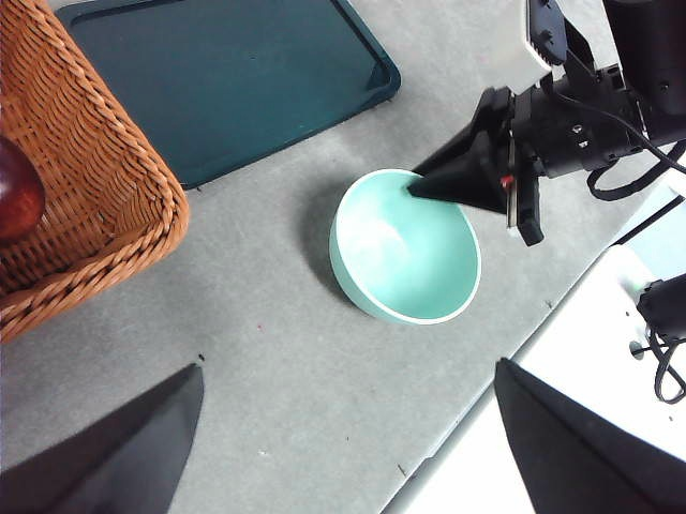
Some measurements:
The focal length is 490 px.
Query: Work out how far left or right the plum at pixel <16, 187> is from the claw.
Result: Looks like 0.170 m to the left.
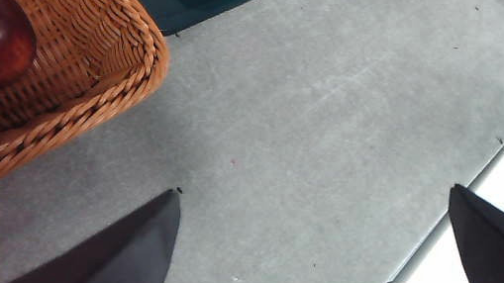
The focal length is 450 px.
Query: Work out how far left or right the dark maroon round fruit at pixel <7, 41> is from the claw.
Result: Looks like 0.170 m to the left.
